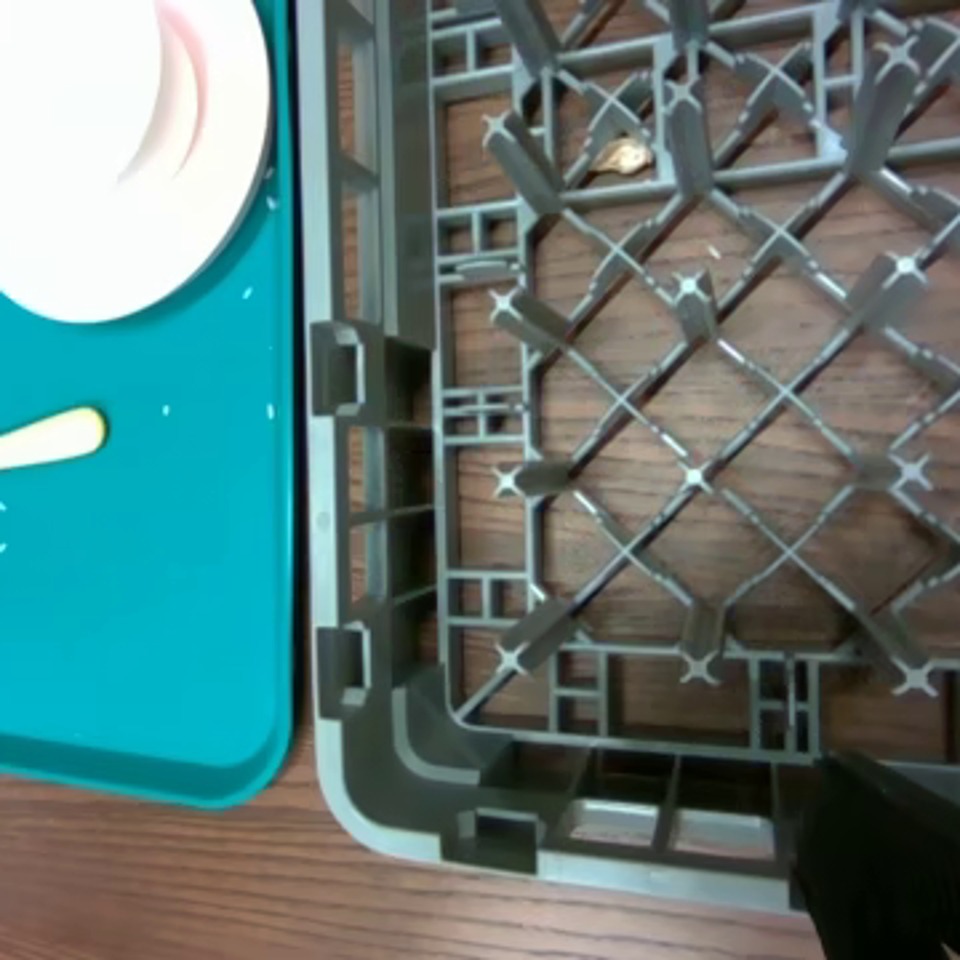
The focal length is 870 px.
How far does the hand have to reach forward to get level with the grey dish rack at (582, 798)?
A) 14.2 centimetres
B) 7.8 centimetres
Answer: A
In the wrist view, how should the gripper be shifted to sit in line with the grey dish rack?
A) 6.3 centimetres left; 14.2 centimetres up
B) 6.3 centimetres left; 14.2 centimetres down
C) 6.3 centimetres right; 14.2 centimetres down
D) 6.3 centimetres right; 14.2 centimetres up
Answer: C
